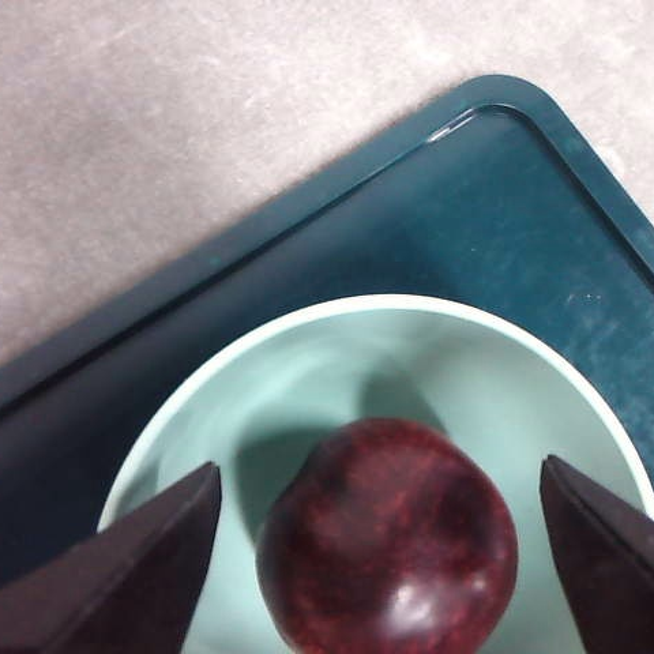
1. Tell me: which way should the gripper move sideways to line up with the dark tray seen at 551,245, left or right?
right
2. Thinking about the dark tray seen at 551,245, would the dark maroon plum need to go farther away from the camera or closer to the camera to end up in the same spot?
farther
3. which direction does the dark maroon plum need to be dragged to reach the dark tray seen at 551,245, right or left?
right
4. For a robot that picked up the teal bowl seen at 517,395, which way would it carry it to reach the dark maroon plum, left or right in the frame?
left
